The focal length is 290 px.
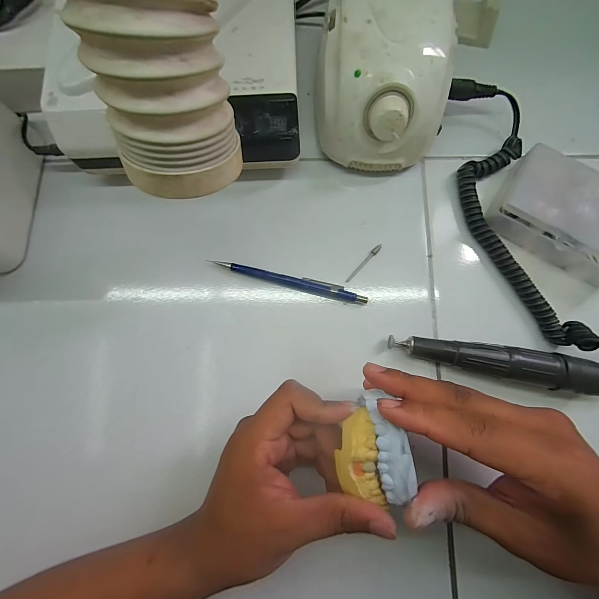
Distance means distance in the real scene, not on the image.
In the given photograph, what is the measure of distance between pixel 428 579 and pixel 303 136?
15.45 inches

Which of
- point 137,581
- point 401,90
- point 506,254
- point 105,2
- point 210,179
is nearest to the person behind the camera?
point 105,2

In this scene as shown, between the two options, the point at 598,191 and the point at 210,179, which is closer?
the point at 210,179

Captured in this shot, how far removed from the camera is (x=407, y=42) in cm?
20.7

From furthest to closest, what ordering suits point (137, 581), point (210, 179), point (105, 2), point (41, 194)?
point (41, 194) → point (137, 581) → point (210, 179) → point (105, 2)

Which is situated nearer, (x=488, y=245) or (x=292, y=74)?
(x=292, y=74)

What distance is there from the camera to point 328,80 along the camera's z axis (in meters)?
0.233

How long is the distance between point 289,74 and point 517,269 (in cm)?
24.1

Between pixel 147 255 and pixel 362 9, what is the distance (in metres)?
0.339

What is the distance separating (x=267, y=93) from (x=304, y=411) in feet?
0.724

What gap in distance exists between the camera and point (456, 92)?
262 mm

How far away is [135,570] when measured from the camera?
0.572ft

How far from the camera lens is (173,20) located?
0.343ft

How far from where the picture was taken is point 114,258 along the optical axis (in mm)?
363

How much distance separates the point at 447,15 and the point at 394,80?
0.059 meters

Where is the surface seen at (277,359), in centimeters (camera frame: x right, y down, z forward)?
(-1.9, 5.1, 25.0)

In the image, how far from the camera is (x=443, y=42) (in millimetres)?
212

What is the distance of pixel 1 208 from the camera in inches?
9.39

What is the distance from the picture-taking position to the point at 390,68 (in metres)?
0.210

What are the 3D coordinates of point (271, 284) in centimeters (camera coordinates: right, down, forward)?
(-2.5, -1.3, 25.8)

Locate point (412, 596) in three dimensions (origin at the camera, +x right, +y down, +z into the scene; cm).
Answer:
(8.6, 22.5, 22.2)

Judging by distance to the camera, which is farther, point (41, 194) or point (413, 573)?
point (41, 194)

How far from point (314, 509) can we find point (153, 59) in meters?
0.221
